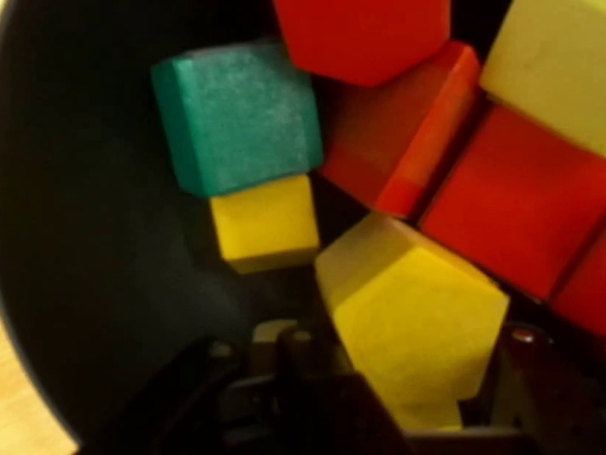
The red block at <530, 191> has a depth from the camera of 12.3 centimetres.
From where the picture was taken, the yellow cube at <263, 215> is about 14.4 centimetres away.
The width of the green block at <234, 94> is 3.7 centimetres.
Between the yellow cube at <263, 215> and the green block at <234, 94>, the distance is 3.4 centimetres.
